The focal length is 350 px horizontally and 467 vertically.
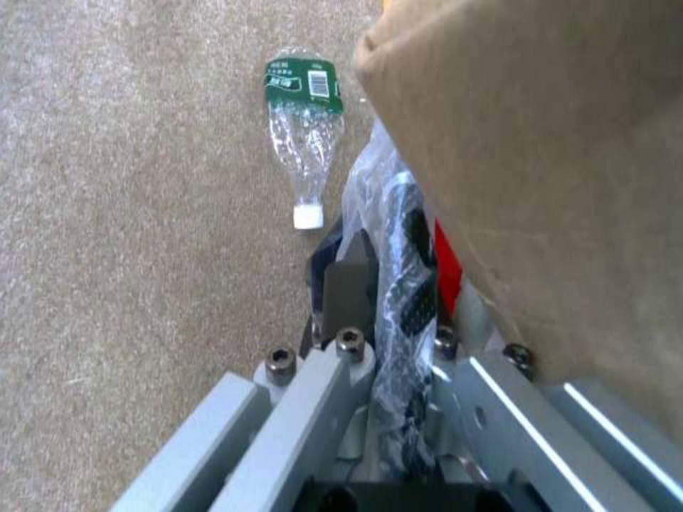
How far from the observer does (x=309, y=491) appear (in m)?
0.067

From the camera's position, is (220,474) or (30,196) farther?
(30,196)

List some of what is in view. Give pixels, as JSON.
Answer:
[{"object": "liner", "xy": [398, 284]}]

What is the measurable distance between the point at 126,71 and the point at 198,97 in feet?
0.238

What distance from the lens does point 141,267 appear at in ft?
1.097

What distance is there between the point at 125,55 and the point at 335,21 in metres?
0.249

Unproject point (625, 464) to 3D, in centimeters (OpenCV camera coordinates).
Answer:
(5.7, 3.1, 6.9)

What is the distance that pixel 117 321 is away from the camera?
0.320 m

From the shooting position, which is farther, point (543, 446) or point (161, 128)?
point (161, 128)

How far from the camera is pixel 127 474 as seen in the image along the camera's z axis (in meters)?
0.302

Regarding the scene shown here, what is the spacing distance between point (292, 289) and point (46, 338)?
22.1cm

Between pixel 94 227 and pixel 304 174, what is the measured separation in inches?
8.07

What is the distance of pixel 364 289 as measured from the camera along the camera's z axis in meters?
0.117

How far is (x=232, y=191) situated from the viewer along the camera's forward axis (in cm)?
37.5

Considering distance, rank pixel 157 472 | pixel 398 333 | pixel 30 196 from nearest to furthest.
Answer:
pixel 157 472, pixel 398 333, pixel 30 196

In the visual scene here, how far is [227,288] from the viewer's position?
35.6 cm

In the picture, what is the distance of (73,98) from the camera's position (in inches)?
13.46

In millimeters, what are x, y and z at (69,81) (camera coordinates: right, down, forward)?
(-272, -132, 343)
